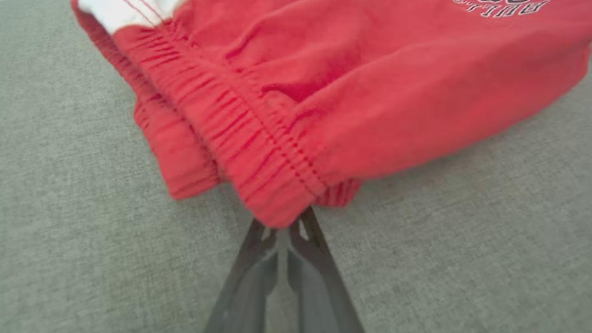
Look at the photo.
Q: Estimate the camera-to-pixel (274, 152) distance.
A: About 0.083 m
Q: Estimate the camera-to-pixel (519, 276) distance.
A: About 0.112 m
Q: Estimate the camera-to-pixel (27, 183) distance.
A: About 0.109 m
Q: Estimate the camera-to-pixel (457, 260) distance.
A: About 0.112 m
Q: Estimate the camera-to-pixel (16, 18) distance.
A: About 0.187 m
